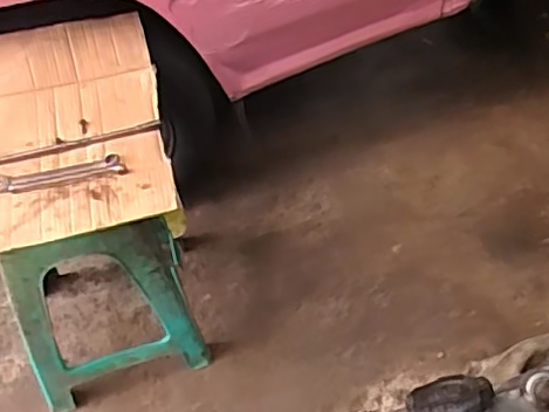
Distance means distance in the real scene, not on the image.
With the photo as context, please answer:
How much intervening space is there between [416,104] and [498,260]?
19.78 inches

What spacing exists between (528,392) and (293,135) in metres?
1.25

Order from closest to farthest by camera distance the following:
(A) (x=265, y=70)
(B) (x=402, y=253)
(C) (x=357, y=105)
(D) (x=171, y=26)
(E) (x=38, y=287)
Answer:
(E) (x=38, y=287) → (D) (x=171, y=26) → (A) (x=265, y=70) → (B) (x=402, y=253) → (C) (x=357, y=105)

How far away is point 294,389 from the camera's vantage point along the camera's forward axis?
136.0 centimetres

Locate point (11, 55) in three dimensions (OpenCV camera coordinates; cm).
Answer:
(-45.0, -25.7, 119.8)

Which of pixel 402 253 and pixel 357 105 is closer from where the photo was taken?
pixel 402 253

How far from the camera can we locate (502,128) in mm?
1745

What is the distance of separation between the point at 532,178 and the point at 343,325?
2.014 feet

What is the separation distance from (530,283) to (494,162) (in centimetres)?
36.2

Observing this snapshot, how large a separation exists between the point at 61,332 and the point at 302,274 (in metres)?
0.53

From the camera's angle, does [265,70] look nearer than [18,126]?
No

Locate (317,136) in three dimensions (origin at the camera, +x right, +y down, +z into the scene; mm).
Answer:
(107, -172, 1698)

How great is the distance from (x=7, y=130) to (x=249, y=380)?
2.154 ft

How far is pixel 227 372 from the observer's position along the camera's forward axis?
139.4 centimetres

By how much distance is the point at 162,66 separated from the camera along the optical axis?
1.37 meters

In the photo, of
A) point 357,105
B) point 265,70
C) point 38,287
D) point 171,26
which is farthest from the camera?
point 357,105

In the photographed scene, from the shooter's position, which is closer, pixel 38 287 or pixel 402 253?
pixel 38 287

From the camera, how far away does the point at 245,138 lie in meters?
1.60

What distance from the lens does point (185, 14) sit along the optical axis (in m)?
1.22

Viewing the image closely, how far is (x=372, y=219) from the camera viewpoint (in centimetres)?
159.2

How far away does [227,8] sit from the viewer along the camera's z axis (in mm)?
1223

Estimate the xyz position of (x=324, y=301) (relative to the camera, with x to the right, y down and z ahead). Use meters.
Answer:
(0.109, 0.207, 1.485)

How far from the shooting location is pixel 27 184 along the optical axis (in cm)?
110.3
